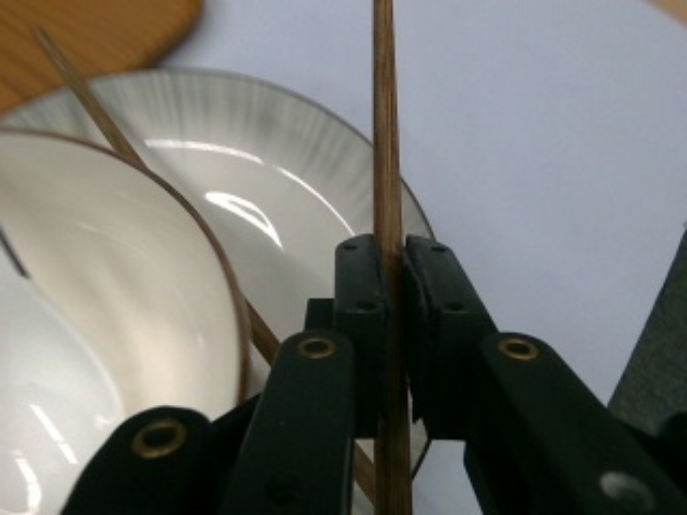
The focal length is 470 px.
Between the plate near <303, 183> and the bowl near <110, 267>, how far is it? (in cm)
They're about 7.6 centimeters apart.
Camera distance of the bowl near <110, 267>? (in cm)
It's roughly 14.6 centimeters from the lens.
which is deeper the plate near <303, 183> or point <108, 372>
My answer is the plate near <303, 183>.
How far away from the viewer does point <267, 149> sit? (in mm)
Around 184 millimeters.
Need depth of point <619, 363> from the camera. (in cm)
It's roughly 19.4 centimeters from the lens.
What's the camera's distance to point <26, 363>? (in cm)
12.5 centimeters.
